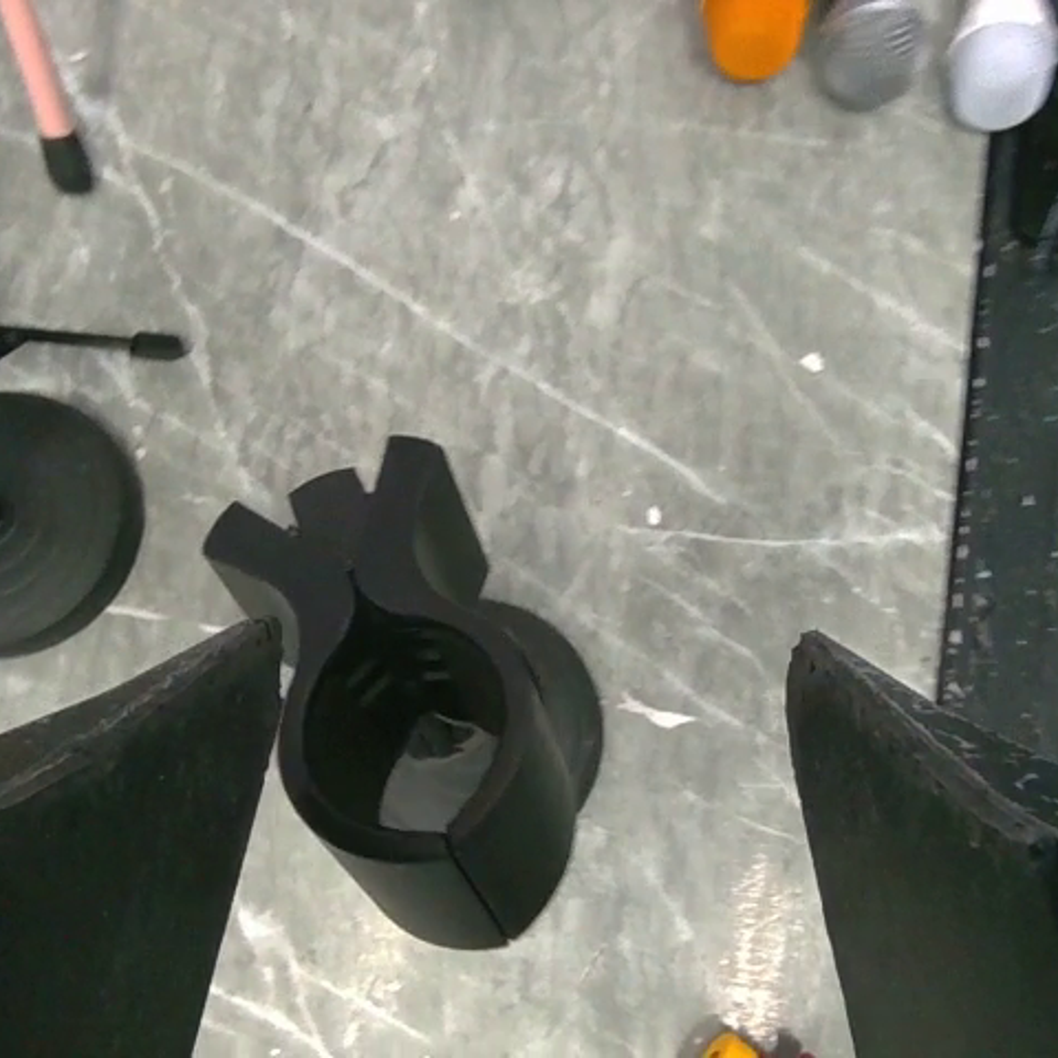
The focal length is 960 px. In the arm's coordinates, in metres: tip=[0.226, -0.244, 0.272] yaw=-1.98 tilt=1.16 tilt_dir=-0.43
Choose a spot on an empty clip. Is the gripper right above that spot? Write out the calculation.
Empty clip: pixel (402, 728)
Spot straight below the gripper: (534, 658)
Error right in the picture ~ -0.026 m
Error up in the picture ~ -0.010 m
Picture right, in the arm's axes = (cos(yaw), sin(yaw)) = (cos(-1.98), sin(-1.98)) = (-0.398, -0.917)
Picture up, in the arm's axes = (-sin(yaw), cos(yaw)) = (0.917, -0.398)
Move = error right * picture right + error up * picture up = -0.026 * (-0.398, -0.917) + (-0.010) * (0.917, -0.398) = (0.001, 0.028) m
New position = tip + move = (0.226, -0.244) + (0.001, 0.028) = (0.227, -0.216) m
Distance to move = sqrt(0.001**2 + 0.028**2) = 0.028 m
Lined up (within 0.02 m)? 0.028 >= 0.02, so no
